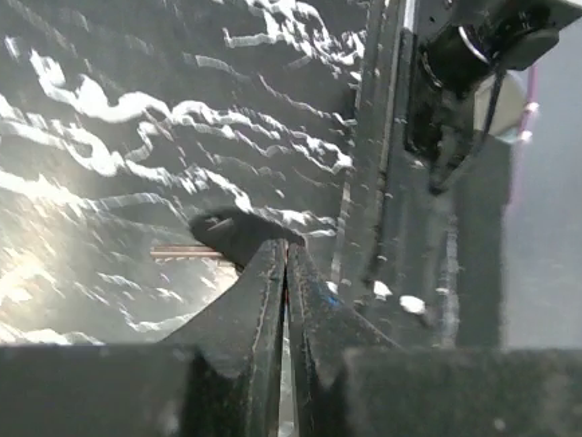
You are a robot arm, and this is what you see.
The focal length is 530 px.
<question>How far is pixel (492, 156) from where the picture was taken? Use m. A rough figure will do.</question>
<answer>approx. 0.49 m</answer>
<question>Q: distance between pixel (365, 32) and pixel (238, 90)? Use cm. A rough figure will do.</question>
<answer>approx. 15 cm</answer>
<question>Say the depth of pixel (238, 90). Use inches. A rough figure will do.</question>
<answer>approx. 16 in</answer>
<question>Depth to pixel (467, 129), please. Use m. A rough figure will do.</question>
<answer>approx. 0.48 m</answer>
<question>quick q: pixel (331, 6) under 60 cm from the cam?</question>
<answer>yes</answer>
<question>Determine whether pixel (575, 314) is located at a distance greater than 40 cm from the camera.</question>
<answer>yes</answer>
